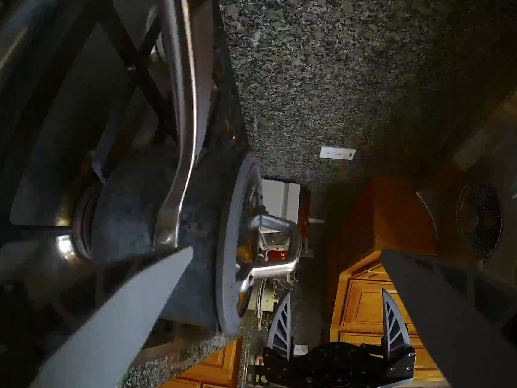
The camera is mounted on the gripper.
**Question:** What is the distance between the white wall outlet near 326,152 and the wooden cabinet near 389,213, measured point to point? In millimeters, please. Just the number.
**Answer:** 330

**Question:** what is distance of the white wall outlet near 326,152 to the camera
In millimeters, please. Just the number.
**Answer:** 961

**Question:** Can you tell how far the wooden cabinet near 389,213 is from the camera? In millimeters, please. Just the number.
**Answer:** 1032

